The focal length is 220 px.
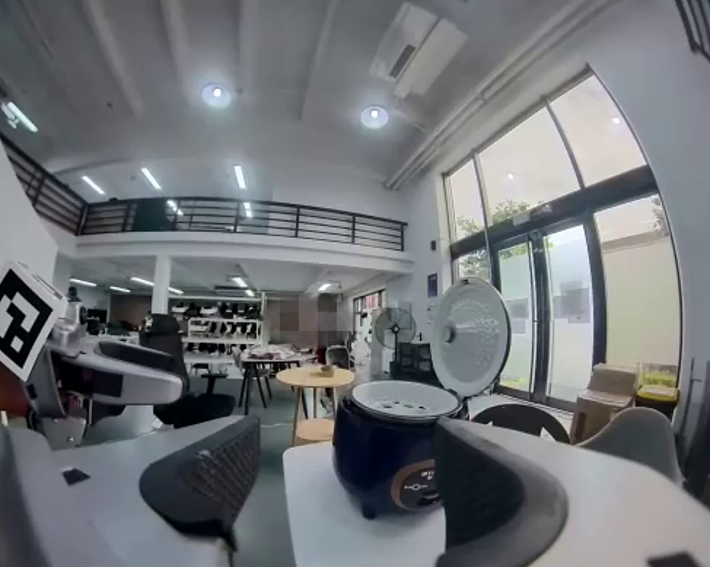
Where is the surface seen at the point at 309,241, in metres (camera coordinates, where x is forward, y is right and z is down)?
(5.111, -1.042, -1.000)

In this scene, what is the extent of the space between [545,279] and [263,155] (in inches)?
266.40

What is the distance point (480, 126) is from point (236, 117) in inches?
216.54

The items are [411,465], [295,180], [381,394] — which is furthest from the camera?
[295,180]

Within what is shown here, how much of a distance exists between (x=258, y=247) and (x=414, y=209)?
415.1cm

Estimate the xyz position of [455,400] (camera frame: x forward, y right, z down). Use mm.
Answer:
(432, 229, 253)

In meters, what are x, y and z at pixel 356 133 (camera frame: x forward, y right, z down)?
(5.438, 0.082, -3.998)

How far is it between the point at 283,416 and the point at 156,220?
5.624 m

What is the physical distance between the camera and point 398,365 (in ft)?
17.413

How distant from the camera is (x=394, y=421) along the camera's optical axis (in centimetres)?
34.8

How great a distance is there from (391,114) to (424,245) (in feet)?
10.887

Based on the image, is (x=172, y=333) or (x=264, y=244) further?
(x=264, y=244)

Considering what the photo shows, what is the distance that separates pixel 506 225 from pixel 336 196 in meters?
4.095

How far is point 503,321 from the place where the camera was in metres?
0.433

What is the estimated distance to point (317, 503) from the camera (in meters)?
0.336

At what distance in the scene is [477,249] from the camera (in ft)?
13.945

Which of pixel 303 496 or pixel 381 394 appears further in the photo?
pixel 381 394

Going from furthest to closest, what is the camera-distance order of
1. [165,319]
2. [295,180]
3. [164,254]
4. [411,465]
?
1. [295,180]
2. [164,254]
3. [165,319]
4. [411,465]

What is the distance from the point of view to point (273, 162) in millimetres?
5506

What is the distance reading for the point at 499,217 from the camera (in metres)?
3.847

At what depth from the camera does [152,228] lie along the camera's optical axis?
432.4 centimetres

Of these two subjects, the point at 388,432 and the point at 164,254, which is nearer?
the point at 388,432

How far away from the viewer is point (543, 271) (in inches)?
115.43
